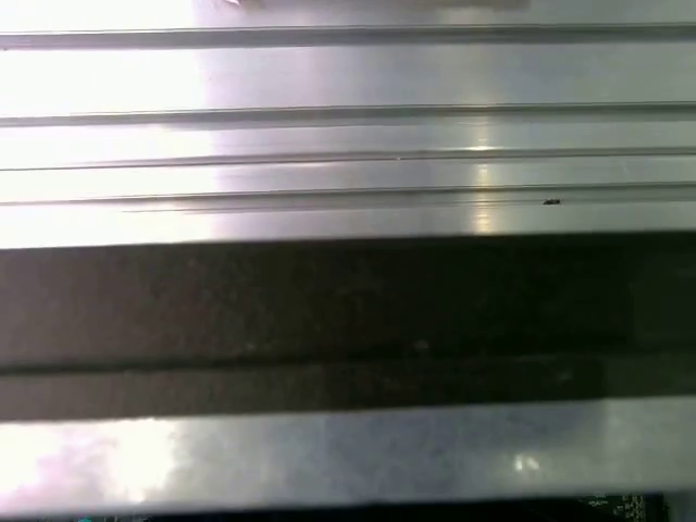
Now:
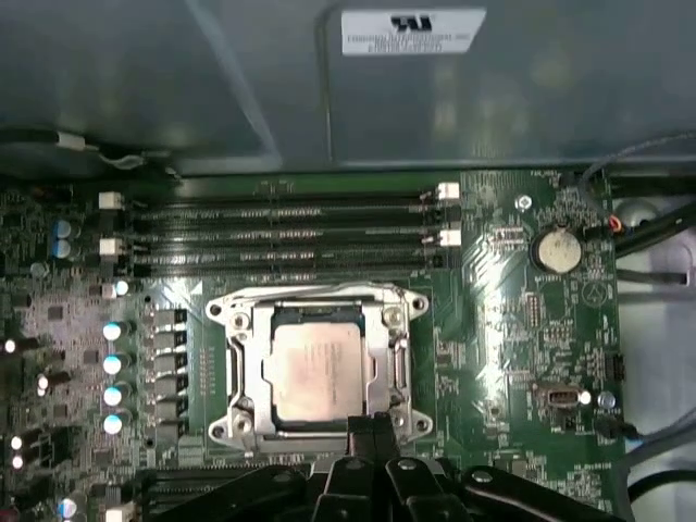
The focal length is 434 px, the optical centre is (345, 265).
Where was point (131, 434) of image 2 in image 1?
out of view
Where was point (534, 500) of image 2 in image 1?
on the gripper
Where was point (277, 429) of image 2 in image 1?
out of view
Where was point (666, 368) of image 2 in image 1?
out of view
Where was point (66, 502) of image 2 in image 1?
out of view
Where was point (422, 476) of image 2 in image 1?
on the gripper
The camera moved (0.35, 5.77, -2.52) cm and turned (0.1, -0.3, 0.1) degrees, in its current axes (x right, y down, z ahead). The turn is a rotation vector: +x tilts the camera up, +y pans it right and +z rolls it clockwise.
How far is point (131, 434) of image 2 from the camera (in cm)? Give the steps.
Match in image 1: out of view, so can't triangulate
Depth by eye ≈ 19.7 cm
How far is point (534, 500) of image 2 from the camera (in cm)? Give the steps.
Match in image 1: it moves with the camera, so can't triangulate
Depth by eye ≈ 9.7 cm
